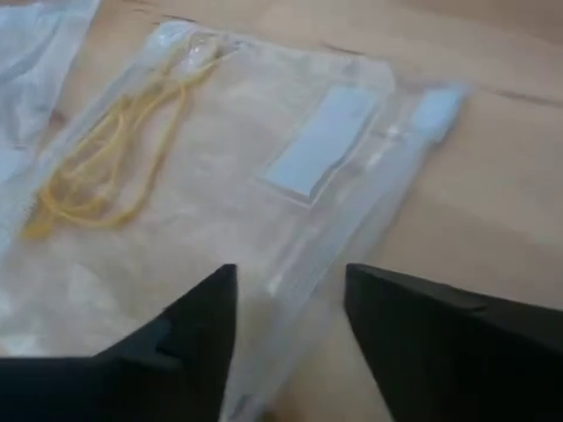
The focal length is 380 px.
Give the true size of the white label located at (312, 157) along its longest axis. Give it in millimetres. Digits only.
44
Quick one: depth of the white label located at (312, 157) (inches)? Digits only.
5.0
